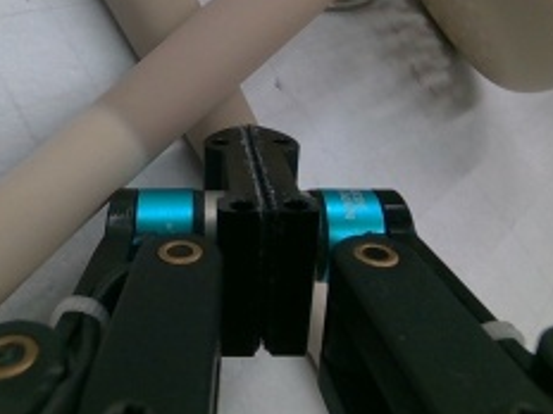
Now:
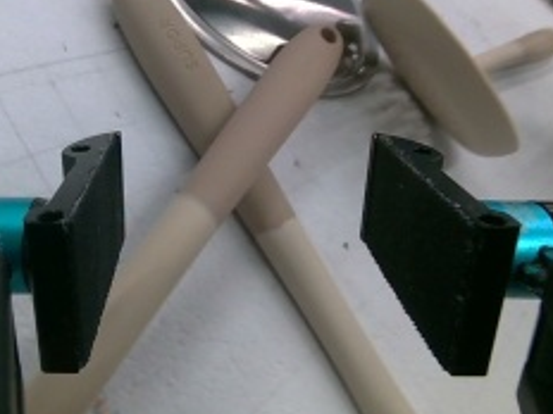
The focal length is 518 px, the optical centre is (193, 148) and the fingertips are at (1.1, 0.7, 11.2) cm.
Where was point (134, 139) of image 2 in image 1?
[47, 30]
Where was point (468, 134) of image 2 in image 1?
[503, 65]
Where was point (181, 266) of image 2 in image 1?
[86, 201]
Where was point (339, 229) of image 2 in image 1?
[329, 172]
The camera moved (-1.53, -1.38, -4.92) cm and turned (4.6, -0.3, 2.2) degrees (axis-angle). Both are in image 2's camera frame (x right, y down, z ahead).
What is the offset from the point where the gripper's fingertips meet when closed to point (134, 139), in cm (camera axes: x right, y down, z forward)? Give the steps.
Same point in image 1: (47, 30)
Lens distortion: small
With the camera's turn undone = (47, 30) rotated by (-4.6, 0.3, -2.2) degrees = (48, 79)
Shift in x = 48 - 134 = -86 px
Pixels from centre = 48 - 193 = -145 px
Depth = (focal length * move right - pixels from centre * move ahead) / shift = (518 * (-1.53) - (-145) * (-4.92)) / (-86) = (-792.54 - 713.4) / (-86) = -1505.94 / (-86) = 17.5 cm
Right of the camera = (x - centre x) * depth / focal length = (134 - 193) * 17.5 / 518 = -2.0 cm
Down from the camera = (y - centre y) * depth / focal length = (139 - 148) * 17.5 / 518 = -0.3 cm
Offset = (right, down, depth) - fingertips = (-2.0, -0.3, 17.5) - (1.1, 0.7, 11.2) = (-3.1, -1.0, 6.3) cm
Is that point where the fingertips would close? no
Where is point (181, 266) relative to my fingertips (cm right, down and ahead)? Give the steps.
Same point in image 1: (86, 201)
Lens distortion: small
With the camera's turn undone = (86, 201) rotated by (-4.6, 0.3, -2.2) degrees = (91, 247)
Shift in x = 91 - 181 = -90 px
Pixels from centre = 91 - 193 = -102 px
Depth = (focal length * move right - pixels from centre * move ahead) / shift = (518 * (-1.53) - (-102) * (-4.92)) / (-90) = (-792.54 - 501.84) / (-90) = -1294.38 / (-90) = 14.4 cm
Right of the camera = (x - centre x) * depth / focal length = (181 - 193) * 14.4 / 518 = -0.3 cm
Down from the camera = (y - centre y) * depth / focal length = (266 - 148) * 14.4 / 518 = 3.3 cm
Offset = (right, down, depth) - fingertips = (-0.3, 3.3, 14.4) - (1.1, 0.7, 11.2) = (-1.4, 2.6, 3.2) cm
Is that point where the fingertips would close? no
